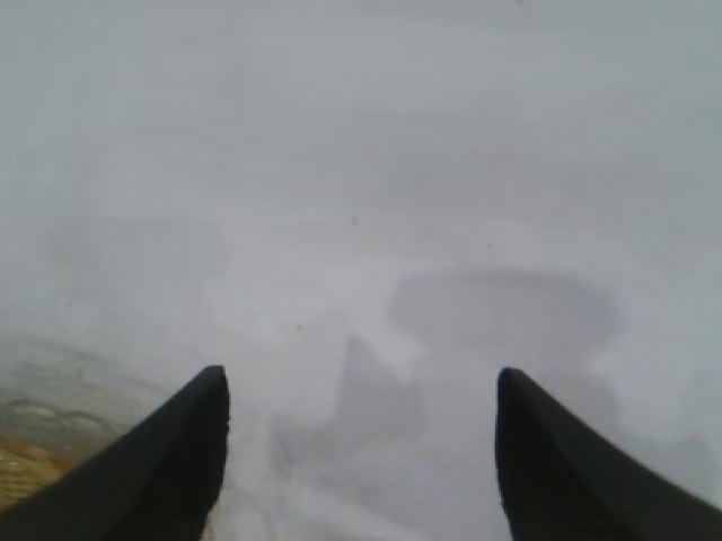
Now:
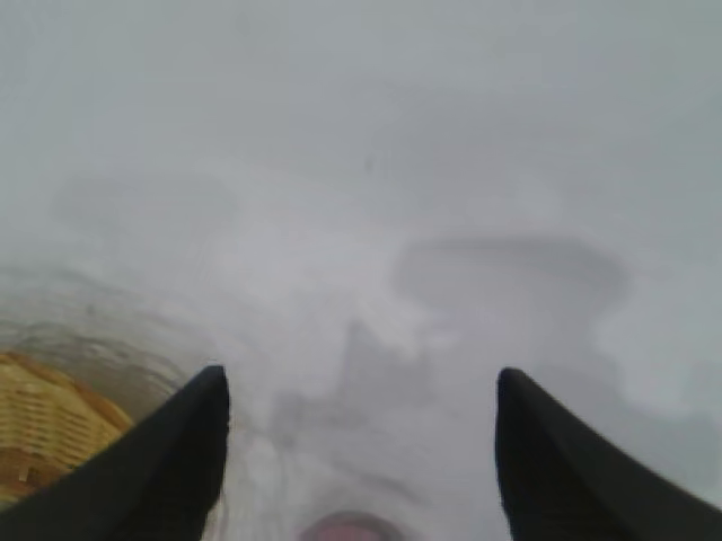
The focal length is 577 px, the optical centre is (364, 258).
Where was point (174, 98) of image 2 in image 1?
[156, 167]
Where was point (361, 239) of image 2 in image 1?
[340, 299]
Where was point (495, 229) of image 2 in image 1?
[470, 285]
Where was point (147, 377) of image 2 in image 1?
hidden
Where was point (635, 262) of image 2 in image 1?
[605, 314]
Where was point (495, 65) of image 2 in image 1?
[462, 129]
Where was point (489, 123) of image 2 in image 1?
[458, 183]
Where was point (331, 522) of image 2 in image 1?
out of view
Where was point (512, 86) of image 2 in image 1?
[479, 147]
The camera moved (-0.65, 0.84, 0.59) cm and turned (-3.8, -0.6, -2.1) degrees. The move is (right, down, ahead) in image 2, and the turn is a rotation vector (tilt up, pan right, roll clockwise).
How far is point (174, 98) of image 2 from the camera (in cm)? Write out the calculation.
Same point in image 1: (156, 167)
Lens distortion: small
With the camera's turn undone = (156, 167) rotated by (3.8, 0.6, 2.1) degrees = (164, 120)
Parallax in y = 120 - 98 = 22 px
Pixels from centre = 120 - 258 = -138 px
Depth = (focal length × move down - pixels from centre × move ahead) / parallax = (577 × 0.84 - (-138) × 0.59) / 22 = (484.68 - (-81.42)) / 22 = 566.1 / 22 = 25.7 cm
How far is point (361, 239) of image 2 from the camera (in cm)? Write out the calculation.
Same point in image 1: (340, 299)
Lens distortion: small
With the camera's turn undone = (340, 299) rotated by (3.8, 0.6, 2.1) degrees = (345, 260)
Parallax in y = 260 - 239 = 21 px
Pixels from centre = 260 - 258 = 2 px
Depth = (focal length × move down - pixels from centre × move ahead) / parallax = (577 × 0.84 - 2 × 0.59) / 21 = (484.68 - 1.18) / 21 = 483.5 / 21 = 23.0 cm
